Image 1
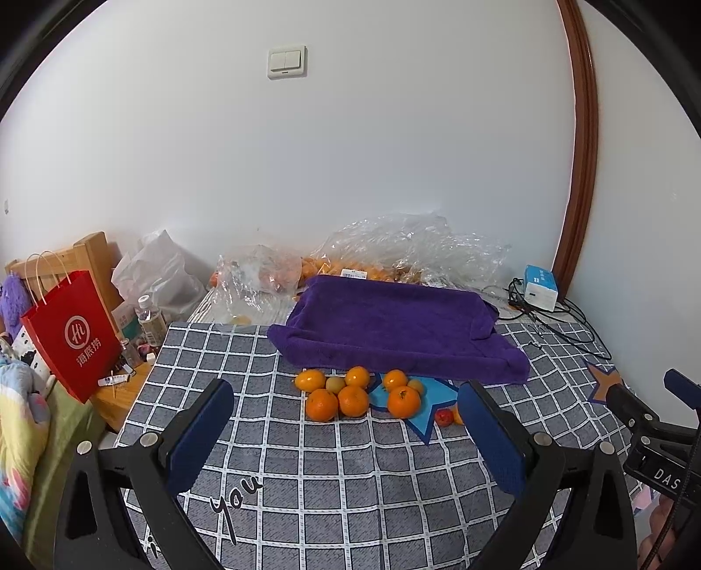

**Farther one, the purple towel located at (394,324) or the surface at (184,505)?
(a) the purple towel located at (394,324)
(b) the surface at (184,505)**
(a) the purple towel located at (394,324)

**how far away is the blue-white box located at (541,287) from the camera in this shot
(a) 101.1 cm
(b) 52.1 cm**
(b) 52.1 cm

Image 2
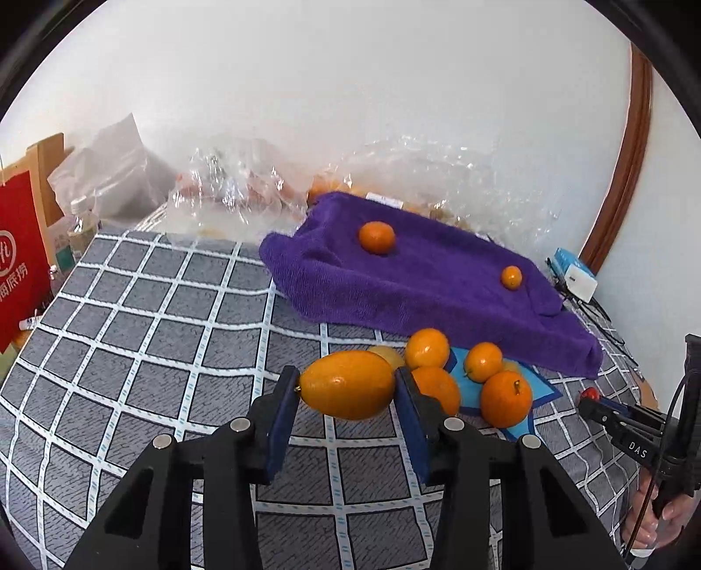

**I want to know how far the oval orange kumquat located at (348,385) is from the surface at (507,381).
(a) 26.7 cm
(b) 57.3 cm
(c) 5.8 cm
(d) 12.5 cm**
(d) 12.5 cm

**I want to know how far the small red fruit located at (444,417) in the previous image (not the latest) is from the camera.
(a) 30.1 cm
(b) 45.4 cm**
(a) 30.1 cm

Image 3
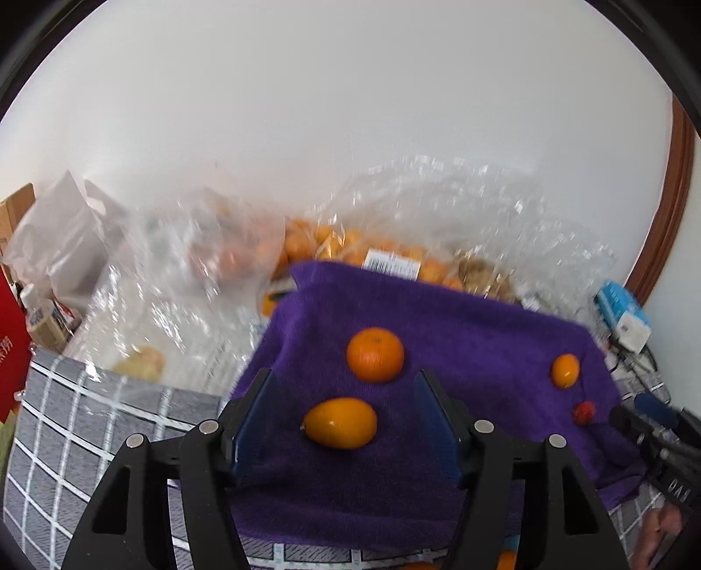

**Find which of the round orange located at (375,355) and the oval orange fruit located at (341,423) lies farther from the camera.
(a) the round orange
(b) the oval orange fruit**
(a) the round orange

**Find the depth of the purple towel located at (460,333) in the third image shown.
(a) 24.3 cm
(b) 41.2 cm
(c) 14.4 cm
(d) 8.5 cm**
(a) 24.3 cm

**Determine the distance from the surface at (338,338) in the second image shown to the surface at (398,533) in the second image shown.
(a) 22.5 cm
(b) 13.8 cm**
(b) 13.8 cm

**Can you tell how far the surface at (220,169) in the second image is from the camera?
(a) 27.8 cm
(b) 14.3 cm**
(a) 27.8 cm

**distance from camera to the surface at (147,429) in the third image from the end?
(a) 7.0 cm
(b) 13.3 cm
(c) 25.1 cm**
(c) 25.1 cm

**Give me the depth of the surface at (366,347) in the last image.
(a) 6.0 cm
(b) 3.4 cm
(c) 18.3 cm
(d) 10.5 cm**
(c) 18.3 cm

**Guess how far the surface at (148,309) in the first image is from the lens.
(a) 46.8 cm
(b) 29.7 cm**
(a) 46.8 cm

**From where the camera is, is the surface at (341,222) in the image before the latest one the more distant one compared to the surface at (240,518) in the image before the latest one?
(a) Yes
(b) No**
(a) Yes

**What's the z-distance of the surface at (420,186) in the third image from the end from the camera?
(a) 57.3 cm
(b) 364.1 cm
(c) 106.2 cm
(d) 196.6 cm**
(a) 57.3 cm

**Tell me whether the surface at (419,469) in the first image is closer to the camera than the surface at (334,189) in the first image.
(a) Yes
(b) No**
(a) Yes

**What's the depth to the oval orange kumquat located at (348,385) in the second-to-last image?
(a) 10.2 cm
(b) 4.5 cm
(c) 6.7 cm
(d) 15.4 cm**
(a) 10.2 cm

